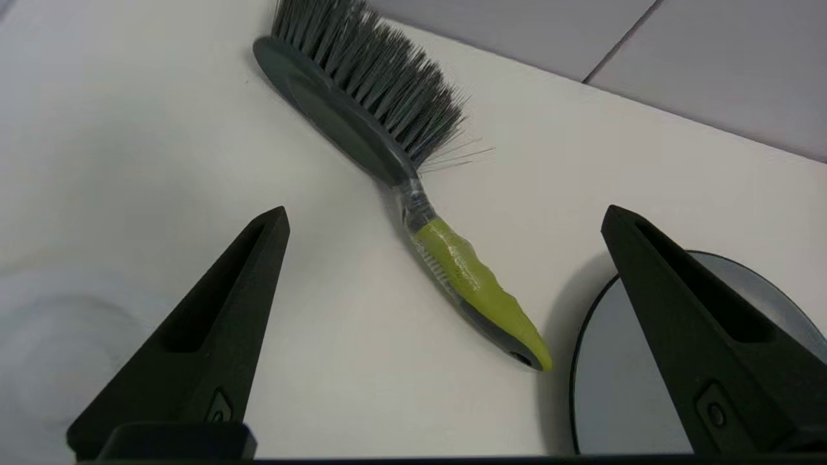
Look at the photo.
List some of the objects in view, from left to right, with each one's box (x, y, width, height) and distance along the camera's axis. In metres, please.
green and gray brush: [253, 0, 299, 370], 0.255 m
white plate with black rim: [570, 251, 257, 204], 0.267 m

